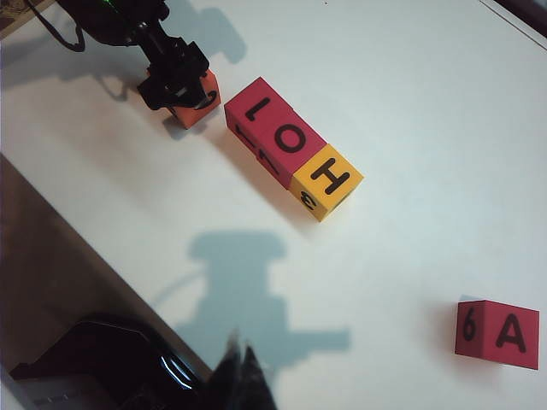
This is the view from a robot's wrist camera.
Q1. is the surface at (198,73) more distant from the lens than the surface at (224,287)
A1. No.

Q2. The surface at (477,27) vs the surface at (200,281): is the first one nearer the camera?
A2. No.

Q3. Next, the distance between the surface at (198,73) and the surface at (200,281).
A3. Approx. 0.200 m.

Q4. dist the surface at (98,383) to the surface at (224,287)?
A4. Approx. 0.722 m.

Q5. Which of the surface at (394,121) and the surface at (98,383) is at the greater distance from the camera?
A5. The surface at (98,383).

Q6. distance camera the surface at (22,89)
A6. Approx. 0.437 m.

Q7. Work out how far the surface at (22,89) is from the surface at (394,121).
A7. Approx. 0.423 m.

